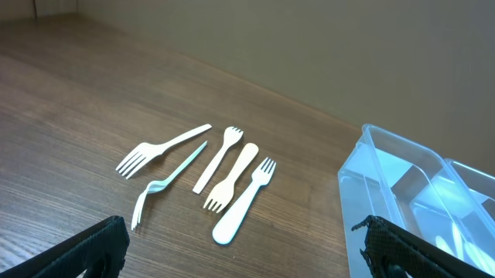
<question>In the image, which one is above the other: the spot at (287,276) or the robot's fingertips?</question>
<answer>the robot's fingertips</answer>
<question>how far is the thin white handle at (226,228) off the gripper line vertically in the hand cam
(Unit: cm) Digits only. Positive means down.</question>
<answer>13.8</answer>
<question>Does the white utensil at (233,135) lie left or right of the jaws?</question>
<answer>left</answer>
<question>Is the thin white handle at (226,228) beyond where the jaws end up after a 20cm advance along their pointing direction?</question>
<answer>no</answer>
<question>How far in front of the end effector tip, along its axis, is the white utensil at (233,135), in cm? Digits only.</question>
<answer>30.0</answer>
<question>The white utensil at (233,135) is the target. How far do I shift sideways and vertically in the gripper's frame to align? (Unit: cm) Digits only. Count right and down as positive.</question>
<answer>-2.4, 10.2</answer>
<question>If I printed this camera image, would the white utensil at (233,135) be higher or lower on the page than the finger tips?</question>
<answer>higher</answer>
